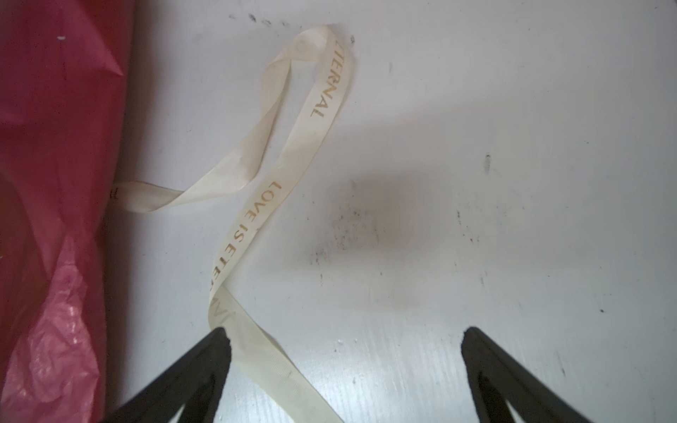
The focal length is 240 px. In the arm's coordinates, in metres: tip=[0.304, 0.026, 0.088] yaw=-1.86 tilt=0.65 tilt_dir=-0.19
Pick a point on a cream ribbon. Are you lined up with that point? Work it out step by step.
Cream ribbon: pixel (259, 357)
Going straight down, the gripper lands at: (351, 301)
Gap right in the image: about -0.067 m
Gap up in the image: about -0.038 m
Image right, in the arm's axes = (cos(yaw), sin(yaw)) = (cos(-1.86), sin(-1.86)) = (-0.285, -0.958)
Image up, in the arm's axes = (-sin(yaw), cos(yaw)) = (0.958, -0.285)
Move = gap right * image right + gap up * image up = -0.067 * (-0.285, -0.958) + (-0.038) * (0.958, -0.285) = (-0.017, 0.075) m
Goal = tip + move = (0.304, 0.026) + (-0.017, 0.075) = (0.287, 0.101) m
Length of the move = sqrt((-0.017)^2 + 0.075^2) = 0.077 m
Lined up (within 0.02 m)? 0.077 >= 0.02, so no
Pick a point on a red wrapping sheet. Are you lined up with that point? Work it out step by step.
Red wrapping sheet: pixel (64, 40)
Going straight down, the gripper lands at: (351, 301)
Gap right in the image: about -0.188 m
Gap up in the image: about 0.162 m
Image right, in the arm's axes = (cos(yaw), sin(yaw)) = (cos(-1.86), sin(-1.86)) = (-0.285, -0.958)
Image up, in the arm's axes = (-sin(yaw), cos(yaw)) = (0.958, -0.285)
Move = gap right * image right + gap up * image up = -0.188 * (-0.285, -0.958) + 0.162 * (0.958, -0.285) = (0.209, 0.134) m
Goal = tip + move = (0.304, 0.026) + (0.209, 0.134) = (0.513, 0.160) m
Length of the move = sqrt(0.209^2 + 0.134^2) = 0.248 m
Lined up (within 0.02 m)? 0.248 >= 0.02, so no
